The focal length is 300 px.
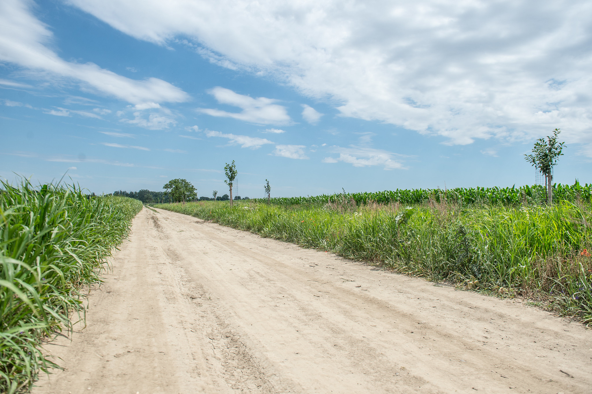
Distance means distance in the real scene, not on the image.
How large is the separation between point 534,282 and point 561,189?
41.9 feet

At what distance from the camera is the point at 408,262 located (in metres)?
5.81

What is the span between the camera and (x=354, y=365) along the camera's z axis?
2605mm

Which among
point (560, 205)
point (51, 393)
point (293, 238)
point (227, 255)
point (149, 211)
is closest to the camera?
point (51, 393)

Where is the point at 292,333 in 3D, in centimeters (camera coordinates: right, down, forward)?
(-3, 146, 319)

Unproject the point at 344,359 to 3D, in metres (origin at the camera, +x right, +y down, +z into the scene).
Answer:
(0.43, 1.46, 2.70)

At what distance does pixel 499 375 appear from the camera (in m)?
2.48

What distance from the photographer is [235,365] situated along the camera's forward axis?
8.64 ft

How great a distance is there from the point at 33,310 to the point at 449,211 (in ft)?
21.4

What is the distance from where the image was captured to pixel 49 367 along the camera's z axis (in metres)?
2.42

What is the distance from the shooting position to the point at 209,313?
376cm

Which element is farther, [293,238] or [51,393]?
[293,238]

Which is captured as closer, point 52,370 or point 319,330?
point 52,370

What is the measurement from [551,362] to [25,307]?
14.9ft

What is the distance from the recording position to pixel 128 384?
2312mm

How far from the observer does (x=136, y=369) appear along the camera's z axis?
251 cm

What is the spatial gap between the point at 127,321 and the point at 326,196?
2494 cm

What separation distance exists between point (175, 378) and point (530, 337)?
11.4 feet

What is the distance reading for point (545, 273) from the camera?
13.7 feet

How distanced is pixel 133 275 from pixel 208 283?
1498 millimetres

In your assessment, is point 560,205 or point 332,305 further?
point 560,205

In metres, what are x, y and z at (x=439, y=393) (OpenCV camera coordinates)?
(1.08, 1.47, 2.25)

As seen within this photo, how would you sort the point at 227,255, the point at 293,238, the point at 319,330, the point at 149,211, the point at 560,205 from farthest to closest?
the point at 149,211
the point at 293,238
the point at 227,255
the point at 560,205
the point at 319,330
